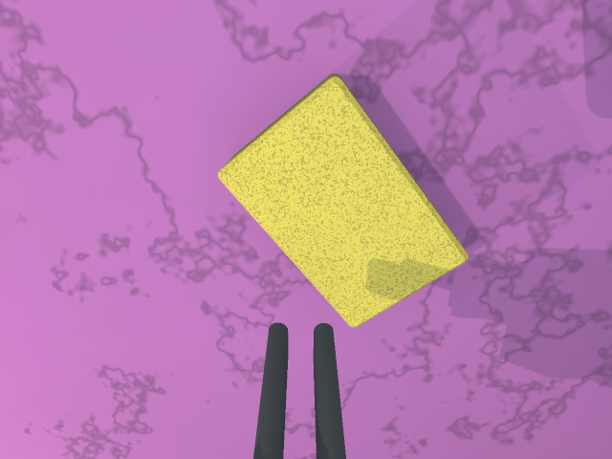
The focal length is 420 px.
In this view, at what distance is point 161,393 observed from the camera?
0.247m

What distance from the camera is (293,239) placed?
0.175 meters

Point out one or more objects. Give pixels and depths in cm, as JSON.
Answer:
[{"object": "sponge", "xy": [342, 205], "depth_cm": 16.7}]

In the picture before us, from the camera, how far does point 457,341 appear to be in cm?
22.2

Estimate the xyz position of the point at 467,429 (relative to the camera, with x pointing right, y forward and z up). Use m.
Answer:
(0.095, 0.246, -0.118)

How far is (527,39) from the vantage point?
165mm

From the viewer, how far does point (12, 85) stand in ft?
0.593

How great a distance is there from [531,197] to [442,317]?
0.240 feet

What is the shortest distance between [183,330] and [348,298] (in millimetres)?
100

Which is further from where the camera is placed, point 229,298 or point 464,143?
point 229,298

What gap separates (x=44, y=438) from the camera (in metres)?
0.268

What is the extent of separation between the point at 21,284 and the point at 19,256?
1.7 centimetres

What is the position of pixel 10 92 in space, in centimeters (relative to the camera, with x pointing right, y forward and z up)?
(-13.1, 18.2, 6.1)

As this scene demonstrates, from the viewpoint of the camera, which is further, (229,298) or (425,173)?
(229,298)

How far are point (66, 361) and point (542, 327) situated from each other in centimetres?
26.5

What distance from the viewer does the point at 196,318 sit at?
0.738ft

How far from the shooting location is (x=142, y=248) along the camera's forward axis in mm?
209
